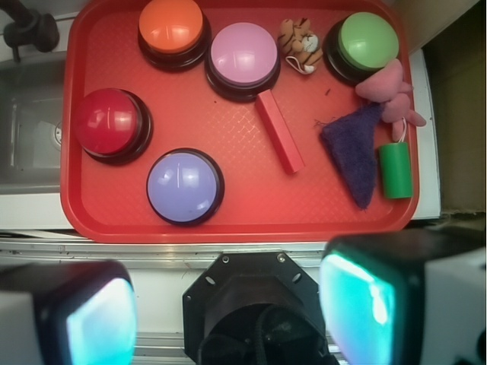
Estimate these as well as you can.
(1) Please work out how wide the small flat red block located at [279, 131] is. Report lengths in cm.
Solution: The physical width of the small flat red block located at [279, 131] comes out to 2 cm.
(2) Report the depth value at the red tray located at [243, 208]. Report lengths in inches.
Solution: The range from the camera to the red tray located at [243, 208] is 11 in.
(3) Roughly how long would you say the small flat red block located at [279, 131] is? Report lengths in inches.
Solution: The longest visible dimension of the small flat red block located at [279, 131] is 4 in.
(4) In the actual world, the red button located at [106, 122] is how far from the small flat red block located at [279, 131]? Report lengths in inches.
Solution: The red button located at [106, 122] and the small flat red block located at [279, 131] are 7 in apart.
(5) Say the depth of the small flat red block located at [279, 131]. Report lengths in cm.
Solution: In this image, the depth of the small flat red block located at [279, 131] is roughly 26 cm.
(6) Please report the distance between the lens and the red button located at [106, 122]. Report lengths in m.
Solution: The red button located at [106, 122] lies at roughly 0.26 m from the camera.
